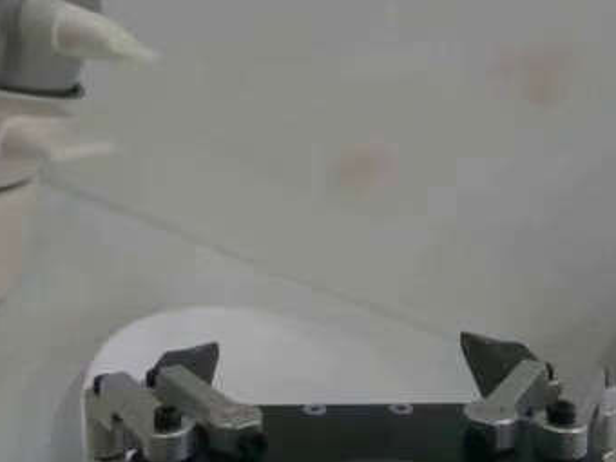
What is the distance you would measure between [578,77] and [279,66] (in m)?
0.33

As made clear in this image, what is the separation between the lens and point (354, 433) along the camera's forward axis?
0.16 m

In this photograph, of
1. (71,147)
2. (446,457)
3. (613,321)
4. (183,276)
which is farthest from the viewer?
(613,321)

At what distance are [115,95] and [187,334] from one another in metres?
0.33

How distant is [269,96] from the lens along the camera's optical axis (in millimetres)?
640

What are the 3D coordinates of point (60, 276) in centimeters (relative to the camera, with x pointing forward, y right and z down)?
(46.9, -19.3, 3.5)

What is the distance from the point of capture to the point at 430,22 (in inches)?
24.58

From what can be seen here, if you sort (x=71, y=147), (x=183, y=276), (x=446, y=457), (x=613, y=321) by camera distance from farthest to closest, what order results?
1. (x=613, y=321)
2. (x=183, y=276)
3. (x=71, y=147)
4. (x=446, y=457)

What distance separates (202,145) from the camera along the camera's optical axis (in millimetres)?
649

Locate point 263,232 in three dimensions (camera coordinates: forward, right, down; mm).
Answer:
(674, -50, 2)

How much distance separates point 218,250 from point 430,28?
333 millimetres

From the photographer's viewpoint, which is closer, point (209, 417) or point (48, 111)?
point (209, 417)

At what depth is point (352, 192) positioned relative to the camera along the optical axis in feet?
2.19

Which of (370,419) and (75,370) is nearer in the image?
(370,419)

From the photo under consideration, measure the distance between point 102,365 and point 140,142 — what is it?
0.36 meters

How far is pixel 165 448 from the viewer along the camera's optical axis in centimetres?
14.3

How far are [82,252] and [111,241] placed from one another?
5.0 cm

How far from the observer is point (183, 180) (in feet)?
2.16

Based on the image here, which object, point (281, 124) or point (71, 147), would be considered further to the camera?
point (281, 124)

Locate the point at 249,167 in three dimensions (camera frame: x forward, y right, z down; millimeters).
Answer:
(656, -65, -70)

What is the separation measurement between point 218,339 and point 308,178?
27.4 cm

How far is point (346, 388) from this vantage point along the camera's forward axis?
46.3cm

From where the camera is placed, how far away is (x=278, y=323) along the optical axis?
1.586ft
